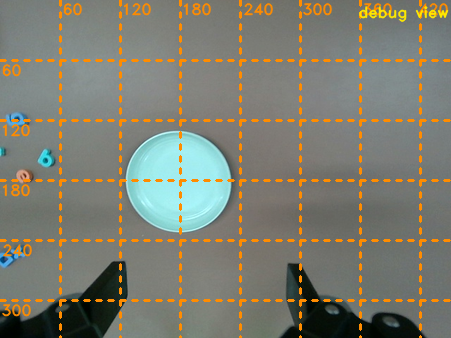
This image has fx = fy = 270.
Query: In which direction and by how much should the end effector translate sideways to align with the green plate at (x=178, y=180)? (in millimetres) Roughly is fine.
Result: 81 left
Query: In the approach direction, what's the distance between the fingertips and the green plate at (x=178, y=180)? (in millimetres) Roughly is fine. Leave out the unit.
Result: 375
